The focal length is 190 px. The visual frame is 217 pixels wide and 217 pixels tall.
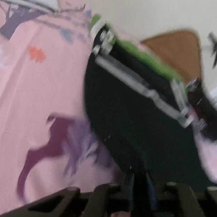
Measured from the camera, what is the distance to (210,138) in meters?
0.575

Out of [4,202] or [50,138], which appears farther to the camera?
[50,138]

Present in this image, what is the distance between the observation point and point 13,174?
145 millimetres

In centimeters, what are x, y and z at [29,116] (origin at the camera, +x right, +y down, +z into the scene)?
(-8.7, 0.7, 19.1)

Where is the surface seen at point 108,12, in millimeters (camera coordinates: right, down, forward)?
(-12, -313, 557)

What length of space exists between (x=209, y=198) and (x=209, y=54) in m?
0.787

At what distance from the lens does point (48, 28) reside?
0.306 meters

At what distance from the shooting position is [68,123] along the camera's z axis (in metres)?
0.227

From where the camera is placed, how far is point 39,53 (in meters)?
0.255

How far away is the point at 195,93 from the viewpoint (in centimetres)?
62.8

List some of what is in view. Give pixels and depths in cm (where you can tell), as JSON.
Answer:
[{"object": "green cloth", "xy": [150, 60], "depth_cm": 53.2}, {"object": "black garment", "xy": [138, 114]}]

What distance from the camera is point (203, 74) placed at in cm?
79.3

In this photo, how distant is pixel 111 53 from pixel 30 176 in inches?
12.02

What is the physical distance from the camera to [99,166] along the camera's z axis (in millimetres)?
222

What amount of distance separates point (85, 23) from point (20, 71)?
0.291 metres

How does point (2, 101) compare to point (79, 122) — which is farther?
point (79, 122)

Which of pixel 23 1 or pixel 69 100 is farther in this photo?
pixel 23 1

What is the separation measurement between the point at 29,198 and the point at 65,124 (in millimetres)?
101
